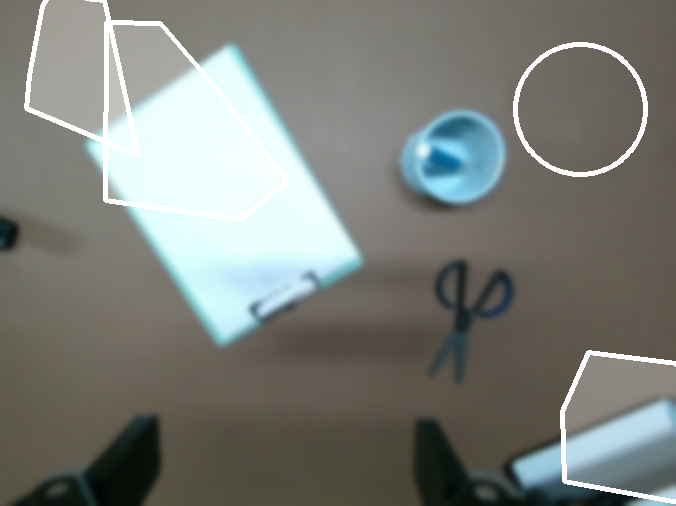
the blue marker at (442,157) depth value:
17.8 in
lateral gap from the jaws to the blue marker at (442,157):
right 5.6 in
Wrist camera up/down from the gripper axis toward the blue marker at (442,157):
up
